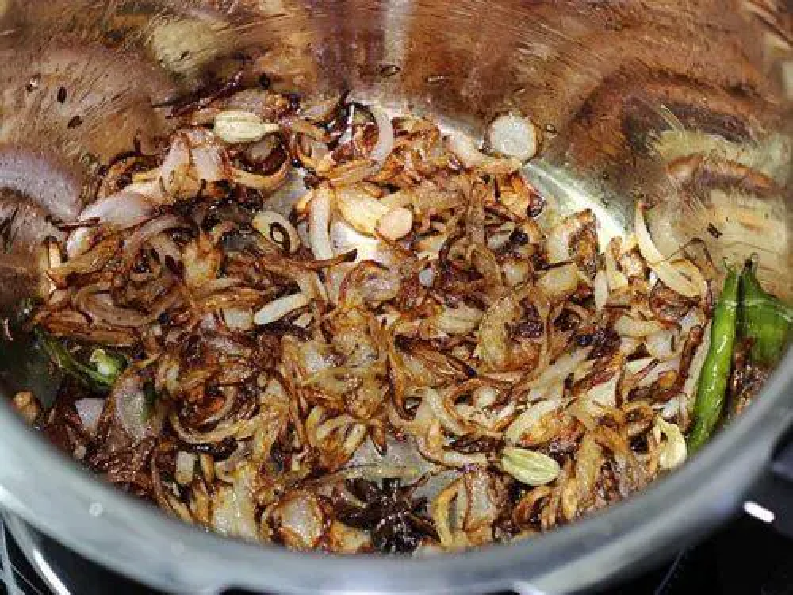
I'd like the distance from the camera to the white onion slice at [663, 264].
approximately 46.3cm
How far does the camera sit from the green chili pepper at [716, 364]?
approximately 42.7cm
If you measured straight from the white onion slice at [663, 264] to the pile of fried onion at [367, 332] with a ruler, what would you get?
approximately 8.1cm
